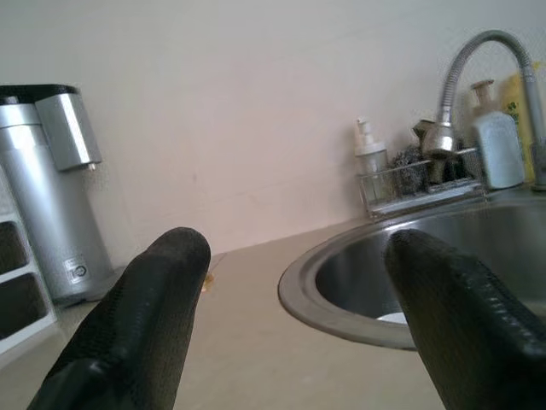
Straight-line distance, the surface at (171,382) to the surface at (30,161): 70.8 centimeters.
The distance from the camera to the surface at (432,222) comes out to 58.2 centimeters.
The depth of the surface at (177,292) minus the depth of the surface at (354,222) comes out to -59.9 centimeters.
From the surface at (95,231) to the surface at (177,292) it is 73.3 centimeters.
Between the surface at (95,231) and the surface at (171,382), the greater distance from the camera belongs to the surface at (95,231).
